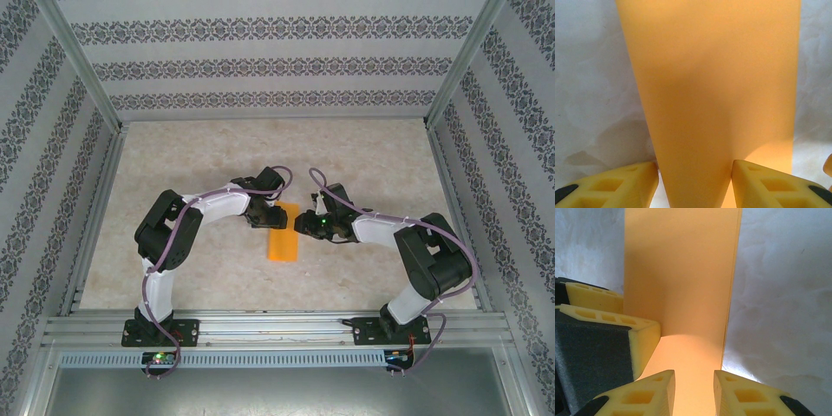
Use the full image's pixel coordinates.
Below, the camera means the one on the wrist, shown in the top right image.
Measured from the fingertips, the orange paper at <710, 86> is 5 cm away.
